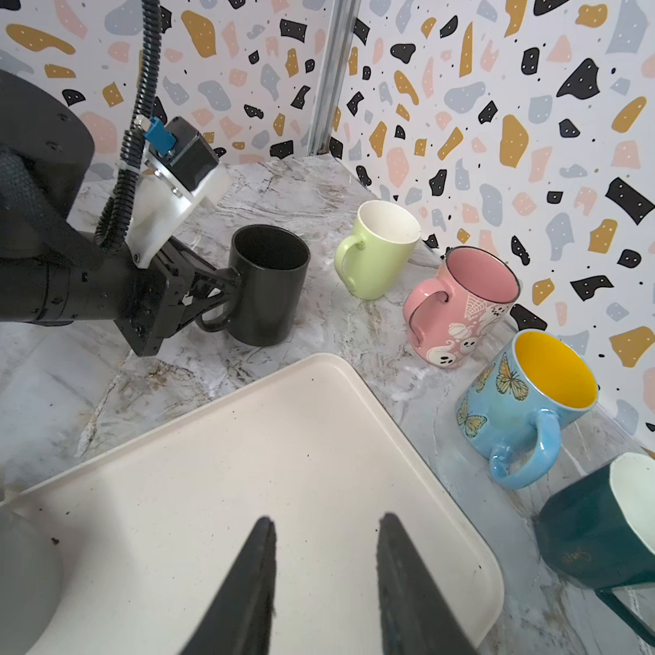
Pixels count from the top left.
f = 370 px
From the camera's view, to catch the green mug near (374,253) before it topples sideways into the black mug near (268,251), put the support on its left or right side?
left
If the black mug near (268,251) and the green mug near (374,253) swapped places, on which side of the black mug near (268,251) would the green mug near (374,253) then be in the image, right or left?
left
